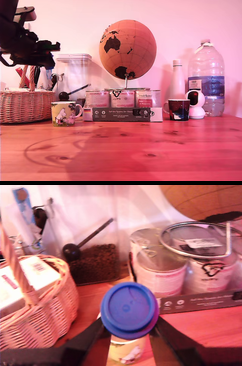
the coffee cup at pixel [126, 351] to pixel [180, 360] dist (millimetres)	207
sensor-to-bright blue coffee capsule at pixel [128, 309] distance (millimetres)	94
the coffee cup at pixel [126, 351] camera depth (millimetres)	257
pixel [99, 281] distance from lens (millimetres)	472
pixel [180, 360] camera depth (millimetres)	66
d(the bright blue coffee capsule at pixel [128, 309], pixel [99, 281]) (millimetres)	384
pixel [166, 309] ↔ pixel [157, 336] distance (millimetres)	282
